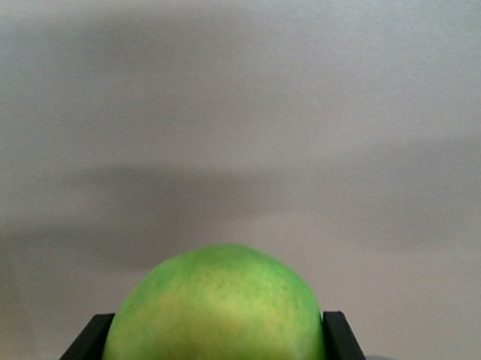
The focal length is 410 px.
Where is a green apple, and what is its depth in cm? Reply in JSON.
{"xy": [214, 345], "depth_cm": 11.6}
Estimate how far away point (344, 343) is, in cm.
12.6
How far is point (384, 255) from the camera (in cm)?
30.7
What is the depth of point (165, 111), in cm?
26.7
